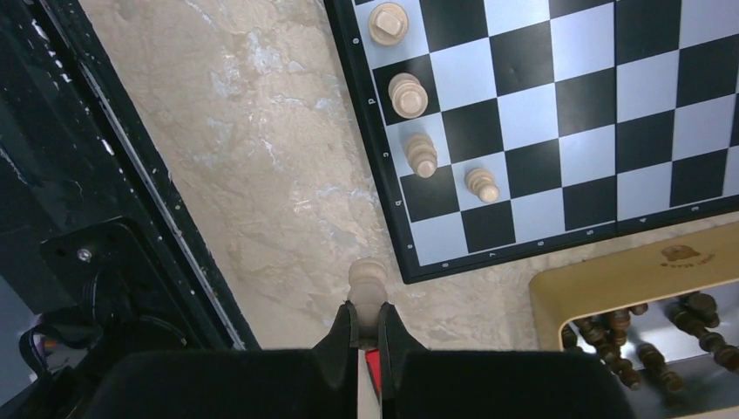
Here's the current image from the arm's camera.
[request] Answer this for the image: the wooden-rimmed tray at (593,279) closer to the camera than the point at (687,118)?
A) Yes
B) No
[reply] B
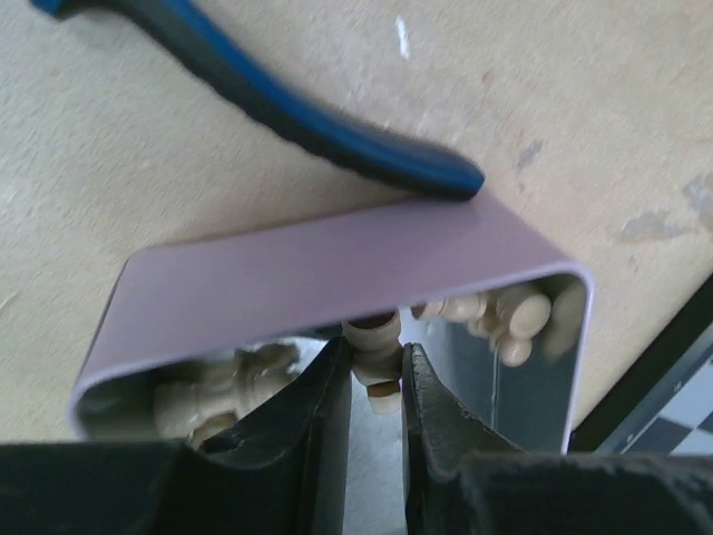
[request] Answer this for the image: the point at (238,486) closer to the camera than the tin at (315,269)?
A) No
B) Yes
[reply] B
